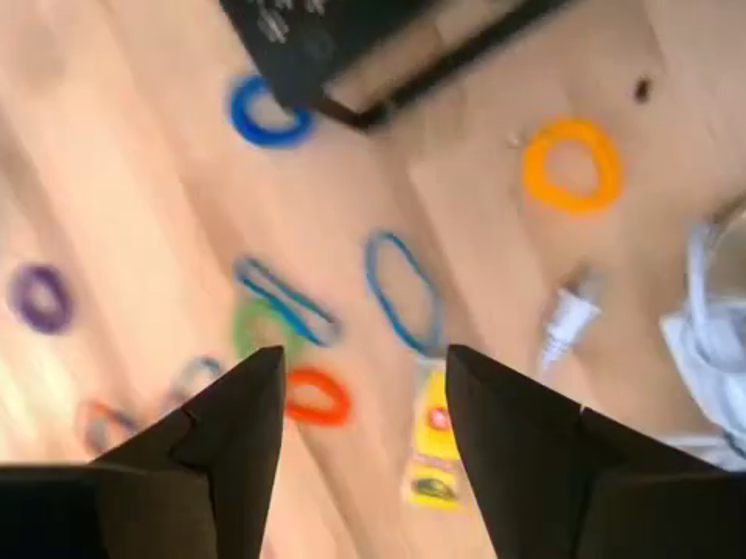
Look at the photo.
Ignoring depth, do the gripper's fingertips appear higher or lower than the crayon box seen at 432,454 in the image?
higher
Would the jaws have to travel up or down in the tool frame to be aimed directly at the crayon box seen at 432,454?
down
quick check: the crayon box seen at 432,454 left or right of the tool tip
right
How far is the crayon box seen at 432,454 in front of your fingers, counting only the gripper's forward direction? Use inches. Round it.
6 in
